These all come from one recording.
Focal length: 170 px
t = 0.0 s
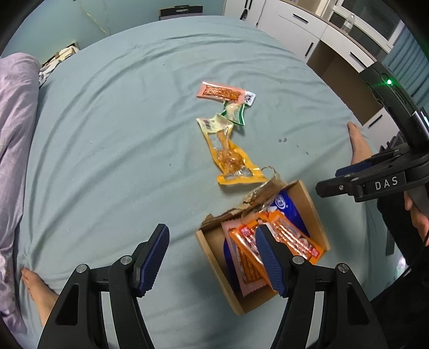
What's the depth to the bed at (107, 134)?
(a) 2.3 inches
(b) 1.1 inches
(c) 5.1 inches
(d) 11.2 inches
d
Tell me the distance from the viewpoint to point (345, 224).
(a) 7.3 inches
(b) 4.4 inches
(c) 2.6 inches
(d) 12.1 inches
d
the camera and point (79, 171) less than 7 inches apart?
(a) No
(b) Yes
a
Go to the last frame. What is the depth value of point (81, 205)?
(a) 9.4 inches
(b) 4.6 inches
a
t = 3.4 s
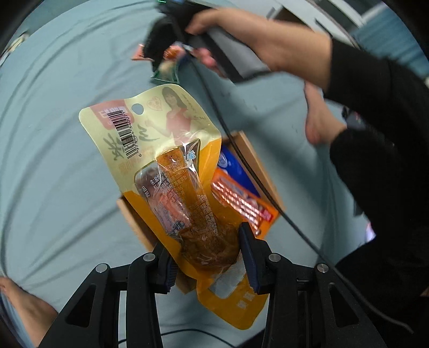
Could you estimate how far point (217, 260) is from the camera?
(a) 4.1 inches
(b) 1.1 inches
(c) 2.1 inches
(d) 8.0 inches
a
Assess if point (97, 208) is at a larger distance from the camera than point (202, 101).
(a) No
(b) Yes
a
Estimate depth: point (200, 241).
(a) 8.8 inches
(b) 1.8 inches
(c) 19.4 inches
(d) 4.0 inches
d
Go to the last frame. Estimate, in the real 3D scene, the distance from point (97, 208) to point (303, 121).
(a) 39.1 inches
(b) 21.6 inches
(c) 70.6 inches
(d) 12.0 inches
b
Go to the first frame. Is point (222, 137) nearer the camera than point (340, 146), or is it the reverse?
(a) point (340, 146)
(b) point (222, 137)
b
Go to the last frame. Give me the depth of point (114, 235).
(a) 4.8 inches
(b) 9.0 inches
b
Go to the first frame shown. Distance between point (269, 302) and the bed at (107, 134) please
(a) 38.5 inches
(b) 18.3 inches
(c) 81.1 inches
b
